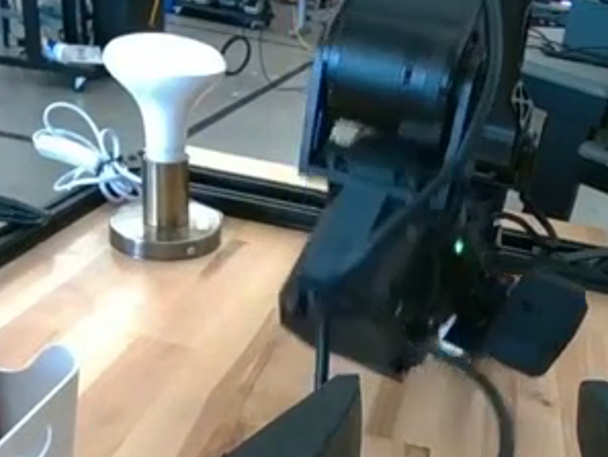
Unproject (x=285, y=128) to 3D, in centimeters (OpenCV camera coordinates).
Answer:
(-8.4, -54.9, 380.8)

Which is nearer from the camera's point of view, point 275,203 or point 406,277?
point 406,277

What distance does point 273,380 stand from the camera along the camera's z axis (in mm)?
456

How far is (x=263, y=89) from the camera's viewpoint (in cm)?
449.6

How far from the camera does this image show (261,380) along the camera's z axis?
0.46 metres

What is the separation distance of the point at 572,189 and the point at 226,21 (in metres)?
5.00

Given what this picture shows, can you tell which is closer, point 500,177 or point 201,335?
point 201,335

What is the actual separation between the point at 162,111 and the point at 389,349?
1.091ft

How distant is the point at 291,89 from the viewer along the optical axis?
4.61 metres

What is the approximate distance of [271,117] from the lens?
3944 mm

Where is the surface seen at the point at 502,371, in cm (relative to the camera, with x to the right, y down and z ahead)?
(15.1, 10.9, 48.2)

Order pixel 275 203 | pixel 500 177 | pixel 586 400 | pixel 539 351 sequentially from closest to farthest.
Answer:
pixel 586 400, pixel 539 351, pixel 500 177, pixel 275 203

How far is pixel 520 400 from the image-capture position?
1.483 feet

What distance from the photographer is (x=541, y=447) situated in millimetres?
407

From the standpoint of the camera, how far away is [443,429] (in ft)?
1.38

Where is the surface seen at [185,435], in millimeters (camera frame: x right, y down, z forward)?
(-70, 124, 402)

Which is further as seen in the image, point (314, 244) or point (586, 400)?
point (314, 244)

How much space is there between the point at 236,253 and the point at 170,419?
0.764ft

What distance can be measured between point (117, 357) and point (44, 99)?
362.4cm

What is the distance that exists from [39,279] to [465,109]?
1.281 ft

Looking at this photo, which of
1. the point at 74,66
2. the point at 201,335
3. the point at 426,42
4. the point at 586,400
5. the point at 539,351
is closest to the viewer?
the point at 586,400

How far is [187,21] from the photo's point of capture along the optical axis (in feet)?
17.59

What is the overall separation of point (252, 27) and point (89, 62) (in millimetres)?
1910
